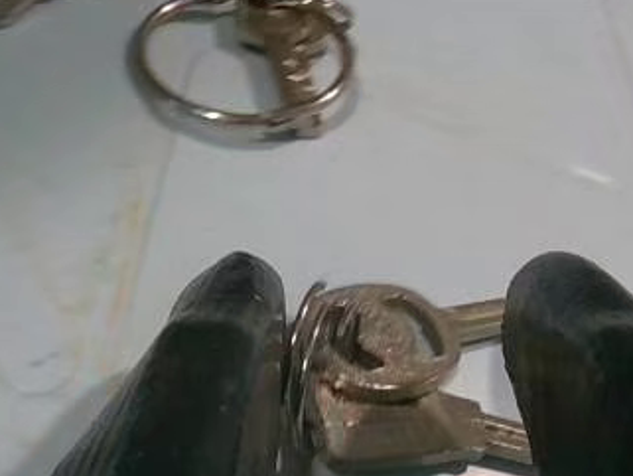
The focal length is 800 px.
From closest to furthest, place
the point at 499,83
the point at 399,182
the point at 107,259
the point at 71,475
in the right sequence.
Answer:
1. the point at 71,475
2. the point at 107,259
3. the point at 399,182
4. the point at 499,83

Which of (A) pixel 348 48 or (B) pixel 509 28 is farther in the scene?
(B) pixel 509 28

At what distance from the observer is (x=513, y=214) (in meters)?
0.150

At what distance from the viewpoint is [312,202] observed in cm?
13.6

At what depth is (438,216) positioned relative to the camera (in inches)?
5.63

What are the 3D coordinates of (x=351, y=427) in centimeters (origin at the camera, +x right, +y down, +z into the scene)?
(0.5, 2.8, 11.6)

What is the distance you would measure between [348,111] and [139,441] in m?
0.101

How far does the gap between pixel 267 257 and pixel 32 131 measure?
1.68 inches

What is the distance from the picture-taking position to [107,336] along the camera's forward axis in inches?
4.32

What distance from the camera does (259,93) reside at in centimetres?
15.2

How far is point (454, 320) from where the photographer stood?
0.128 metres

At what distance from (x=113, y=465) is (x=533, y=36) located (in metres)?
0.162

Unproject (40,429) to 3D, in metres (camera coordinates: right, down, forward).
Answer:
(-0.034, 0.024, 0.100)

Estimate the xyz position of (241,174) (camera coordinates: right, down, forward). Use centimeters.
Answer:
(-1.3, -1.1, 13.5)

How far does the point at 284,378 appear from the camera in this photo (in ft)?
0.372

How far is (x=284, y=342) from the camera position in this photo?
11.2 cm

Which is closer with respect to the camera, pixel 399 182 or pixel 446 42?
pixel 399 182

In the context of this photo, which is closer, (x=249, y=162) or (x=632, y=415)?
(x=632, y=415)

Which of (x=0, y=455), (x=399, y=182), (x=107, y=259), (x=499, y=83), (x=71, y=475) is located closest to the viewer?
(x=71, y=475)

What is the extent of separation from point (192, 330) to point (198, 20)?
9.9 centimetres

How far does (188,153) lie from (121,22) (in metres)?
0.035

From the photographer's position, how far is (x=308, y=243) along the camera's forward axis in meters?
0.131

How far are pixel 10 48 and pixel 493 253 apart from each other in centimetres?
9.2
